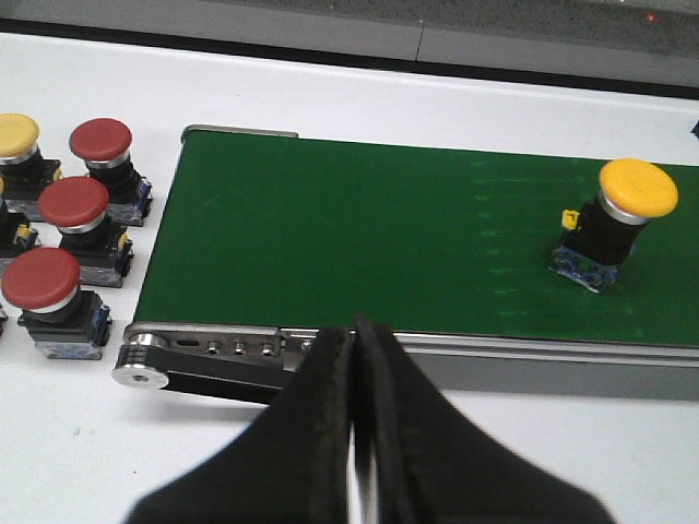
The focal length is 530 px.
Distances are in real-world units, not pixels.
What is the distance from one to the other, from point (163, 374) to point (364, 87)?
354mm

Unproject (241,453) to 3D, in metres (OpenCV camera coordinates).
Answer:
(-0.014, 0.027, 0.067)

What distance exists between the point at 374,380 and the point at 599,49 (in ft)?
1.77

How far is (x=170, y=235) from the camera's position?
317 mm

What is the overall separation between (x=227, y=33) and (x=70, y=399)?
367 mm

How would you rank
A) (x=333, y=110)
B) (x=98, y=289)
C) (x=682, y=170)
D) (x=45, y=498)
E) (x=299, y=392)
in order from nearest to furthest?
1. (x=299, y=392)
2. (x=45, y=498)
3. (x=98, y=289)
4. (x=682, y=170)
5. (x=333, y=110)

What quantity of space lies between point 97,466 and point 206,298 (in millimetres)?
113

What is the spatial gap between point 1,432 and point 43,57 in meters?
0.36

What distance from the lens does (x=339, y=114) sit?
19.73 inches

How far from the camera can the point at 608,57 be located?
0.54 meters

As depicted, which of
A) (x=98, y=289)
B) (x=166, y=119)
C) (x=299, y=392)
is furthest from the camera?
(x=166, y=119)

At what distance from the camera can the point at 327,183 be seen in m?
0.35

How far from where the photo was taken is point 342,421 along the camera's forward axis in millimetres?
81

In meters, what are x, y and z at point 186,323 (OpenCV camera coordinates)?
(-0.086, 0.045, 0.282)

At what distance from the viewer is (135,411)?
321 mm

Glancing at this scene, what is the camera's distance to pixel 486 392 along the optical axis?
0.35 meters

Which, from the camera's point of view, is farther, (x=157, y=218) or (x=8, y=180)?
(x=157, y=218)

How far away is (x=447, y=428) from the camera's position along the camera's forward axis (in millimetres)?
75

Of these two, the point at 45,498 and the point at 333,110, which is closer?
the point at 45,498

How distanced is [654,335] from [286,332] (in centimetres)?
20.6

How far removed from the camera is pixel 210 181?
0.35 m

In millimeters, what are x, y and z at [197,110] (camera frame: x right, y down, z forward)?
(-138, -115, 485)

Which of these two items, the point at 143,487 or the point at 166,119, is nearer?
the point at 143,487
